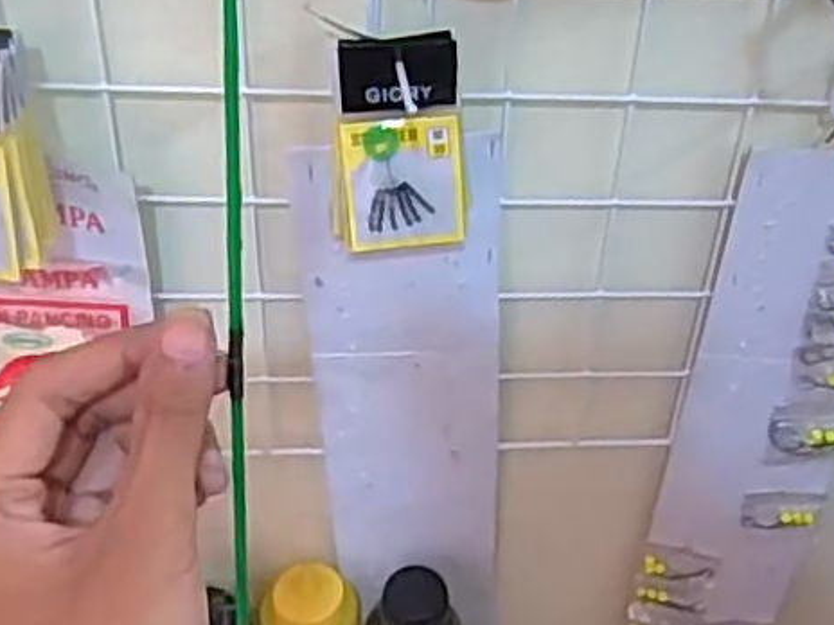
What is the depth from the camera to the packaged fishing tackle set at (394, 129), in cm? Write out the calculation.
Edges: (390, 37), (406, 250)
True size parallel to the image plane ≈ 9.3 cm
Apparent size = √((406 - 390)² + (250 - 37)²) = 214 px
Focal length ≈ 1100 px
Depth = focal length × true size / apparent size = 1100 × 9.3 / 214 = 47.8 cm
